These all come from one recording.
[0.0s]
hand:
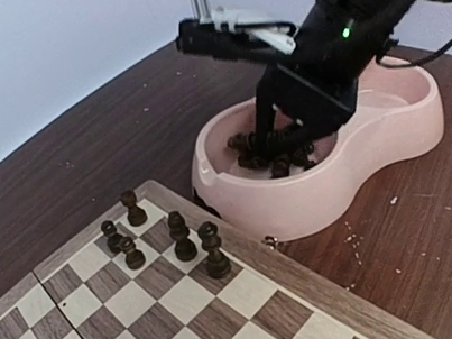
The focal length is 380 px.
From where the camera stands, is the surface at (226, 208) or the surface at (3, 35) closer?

The surface at (226, 208).

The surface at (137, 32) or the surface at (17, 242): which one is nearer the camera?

The surface at (17, 242).

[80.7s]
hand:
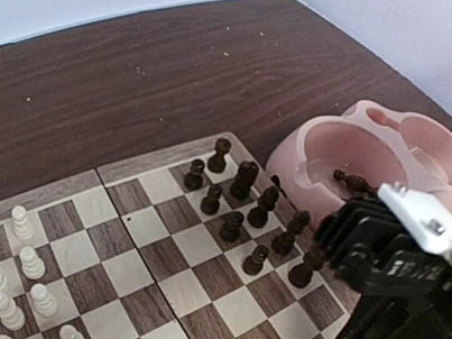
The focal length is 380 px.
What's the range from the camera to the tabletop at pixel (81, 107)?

Around 392 mm.

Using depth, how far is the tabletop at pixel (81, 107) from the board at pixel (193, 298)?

Around 251 mm.

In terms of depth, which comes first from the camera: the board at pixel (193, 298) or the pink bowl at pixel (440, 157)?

The board.

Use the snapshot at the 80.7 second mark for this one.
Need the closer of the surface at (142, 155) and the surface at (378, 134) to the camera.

The surface at (142, 155).

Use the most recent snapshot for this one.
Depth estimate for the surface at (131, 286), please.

Around 248 mm.

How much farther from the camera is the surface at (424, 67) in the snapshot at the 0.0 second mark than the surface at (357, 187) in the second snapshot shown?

114 mm.

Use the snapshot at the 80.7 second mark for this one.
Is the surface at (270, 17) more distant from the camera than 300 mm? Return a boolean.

True

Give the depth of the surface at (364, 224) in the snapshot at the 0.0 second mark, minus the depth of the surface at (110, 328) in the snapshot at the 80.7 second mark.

79 mm.

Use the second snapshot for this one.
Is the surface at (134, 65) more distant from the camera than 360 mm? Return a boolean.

True

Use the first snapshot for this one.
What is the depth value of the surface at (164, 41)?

Around 781 mm.

